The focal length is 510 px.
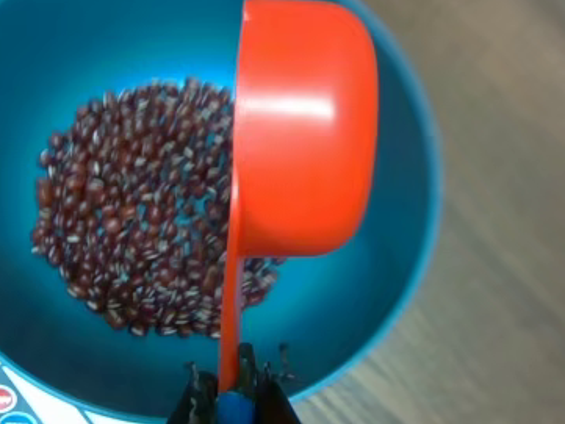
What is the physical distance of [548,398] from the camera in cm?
27.8

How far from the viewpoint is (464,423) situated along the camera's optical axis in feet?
0.865

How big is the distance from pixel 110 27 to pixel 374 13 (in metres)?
0.181

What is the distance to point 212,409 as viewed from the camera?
75 mm

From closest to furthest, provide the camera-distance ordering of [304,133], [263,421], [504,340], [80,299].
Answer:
[263,421] → [304,133] → [80,299] → [504,340]

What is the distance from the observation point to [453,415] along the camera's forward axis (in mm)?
264

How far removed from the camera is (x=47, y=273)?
0.194 meters

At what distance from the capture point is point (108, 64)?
214 mm

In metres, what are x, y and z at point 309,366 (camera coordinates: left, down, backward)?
(-0.008, 0.050, -0.165)

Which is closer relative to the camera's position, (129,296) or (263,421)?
(263,421)

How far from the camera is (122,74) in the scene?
8.65 inches

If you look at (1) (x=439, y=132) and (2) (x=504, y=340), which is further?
(1) (x=439, y=132)

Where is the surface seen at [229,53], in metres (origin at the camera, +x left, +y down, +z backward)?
(0.024, -0.070, -0.224)

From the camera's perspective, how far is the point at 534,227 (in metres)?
0.305

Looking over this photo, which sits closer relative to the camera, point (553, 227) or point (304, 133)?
point (304, 133)

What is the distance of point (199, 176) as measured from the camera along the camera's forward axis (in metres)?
0.222

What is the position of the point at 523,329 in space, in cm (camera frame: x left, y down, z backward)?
(-13.1, 6.4, -28.5)

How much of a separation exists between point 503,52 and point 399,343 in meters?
0.201

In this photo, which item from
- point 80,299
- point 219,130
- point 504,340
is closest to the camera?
point 80,299

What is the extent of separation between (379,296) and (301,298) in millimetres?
48

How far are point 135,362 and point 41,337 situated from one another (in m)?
0.036

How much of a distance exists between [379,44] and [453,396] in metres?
0.182

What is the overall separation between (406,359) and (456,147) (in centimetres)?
12.7
